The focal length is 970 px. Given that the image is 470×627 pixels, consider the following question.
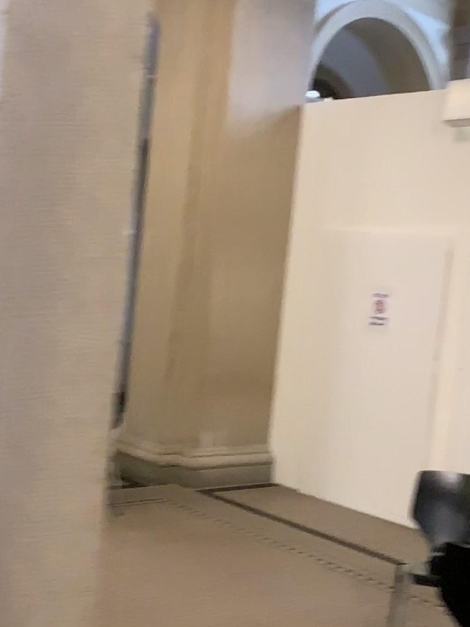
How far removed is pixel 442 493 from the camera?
445 cm

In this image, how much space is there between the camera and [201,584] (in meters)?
4.94

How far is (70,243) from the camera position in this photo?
1281mm

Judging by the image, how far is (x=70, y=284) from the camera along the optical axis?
128 centimetres

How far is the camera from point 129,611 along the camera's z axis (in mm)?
4499

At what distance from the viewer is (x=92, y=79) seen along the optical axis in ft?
4.16

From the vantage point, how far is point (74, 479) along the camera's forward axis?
1288 mm
